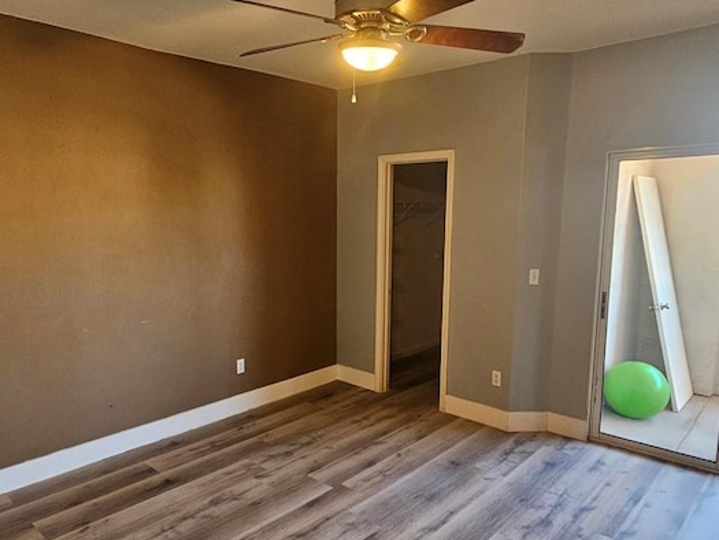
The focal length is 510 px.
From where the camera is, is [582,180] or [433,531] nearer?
[433,531]

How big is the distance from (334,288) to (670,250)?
110 inches

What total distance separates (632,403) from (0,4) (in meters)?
4.83

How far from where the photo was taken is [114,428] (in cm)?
343

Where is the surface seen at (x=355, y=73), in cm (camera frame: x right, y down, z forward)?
(-4, -160, 425)

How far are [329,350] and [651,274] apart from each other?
2.79 metres

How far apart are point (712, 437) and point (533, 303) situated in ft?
5.04

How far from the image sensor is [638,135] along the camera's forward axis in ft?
11.5

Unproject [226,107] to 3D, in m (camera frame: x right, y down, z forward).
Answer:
(-1.03, -1.24, 3.93)

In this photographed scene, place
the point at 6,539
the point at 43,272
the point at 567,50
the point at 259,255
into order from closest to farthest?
the point at 6,539, the point at 43,272, the point at 567,50, the point at 259,255

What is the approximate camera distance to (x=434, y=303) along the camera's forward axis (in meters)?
6.38

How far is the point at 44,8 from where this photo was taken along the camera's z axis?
8.96ft

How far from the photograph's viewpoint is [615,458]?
3592 millimetres

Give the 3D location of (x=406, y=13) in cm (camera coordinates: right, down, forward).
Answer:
(17, -96, 197)

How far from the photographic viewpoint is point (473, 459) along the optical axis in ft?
11.5

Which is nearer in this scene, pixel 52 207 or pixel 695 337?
pixel 52 207

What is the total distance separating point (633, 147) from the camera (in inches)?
138

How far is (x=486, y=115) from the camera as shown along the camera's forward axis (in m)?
3.92

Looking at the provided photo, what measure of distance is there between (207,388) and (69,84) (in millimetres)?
2333

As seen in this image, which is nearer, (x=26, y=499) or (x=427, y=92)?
(x=26, y=499)

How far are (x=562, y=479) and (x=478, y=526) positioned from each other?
0.84 meters

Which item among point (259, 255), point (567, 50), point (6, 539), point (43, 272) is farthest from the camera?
point (259, 255)

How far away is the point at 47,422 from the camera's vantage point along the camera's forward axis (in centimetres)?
310
